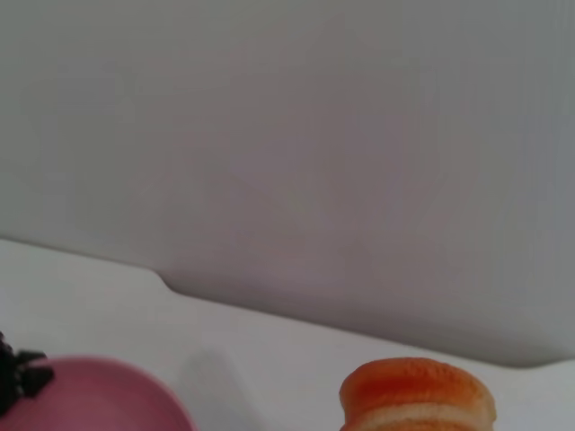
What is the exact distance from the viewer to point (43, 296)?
55.5 cm

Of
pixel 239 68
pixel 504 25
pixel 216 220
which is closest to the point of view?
pixel 504 25

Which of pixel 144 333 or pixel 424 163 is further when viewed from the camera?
pixel 144 333

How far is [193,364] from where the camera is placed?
1.529 feet

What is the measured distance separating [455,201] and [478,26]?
0.121 metres

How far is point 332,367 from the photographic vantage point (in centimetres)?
44.7

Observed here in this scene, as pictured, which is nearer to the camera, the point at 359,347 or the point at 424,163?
the point at 424,163

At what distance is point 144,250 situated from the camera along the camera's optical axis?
21.55 inches

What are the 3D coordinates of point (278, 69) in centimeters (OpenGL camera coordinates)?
(-1.0, 9.6, -35.6)

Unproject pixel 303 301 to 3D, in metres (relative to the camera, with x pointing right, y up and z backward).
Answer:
(0.009, -0.079, -0.506)

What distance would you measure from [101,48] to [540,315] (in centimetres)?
38.0

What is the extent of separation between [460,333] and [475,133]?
19.5 centimetres

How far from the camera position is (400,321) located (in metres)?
0.475

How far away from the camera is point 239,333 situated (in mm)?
486

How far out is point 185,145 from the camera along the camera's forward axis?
431 mm

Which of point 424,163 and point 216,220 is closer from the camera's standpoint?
point 424,163

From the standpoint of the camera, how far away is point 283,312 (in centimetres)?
52.9

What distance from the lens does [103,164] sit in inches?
19.08

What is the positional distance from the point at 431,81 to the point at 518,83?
0.047 meters

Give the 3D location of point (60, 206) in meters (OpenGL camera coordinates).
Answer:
(-0.234, 0.011, -0.550)

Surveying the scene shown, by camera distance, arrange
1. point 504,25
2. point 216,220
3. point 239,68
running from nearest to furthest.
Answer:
1. point 504,25
2. point 239,68
3. point 216,220

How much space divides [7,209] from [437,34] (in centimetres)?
49.4

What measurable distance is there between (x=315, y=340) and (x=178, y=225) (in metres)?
0.162
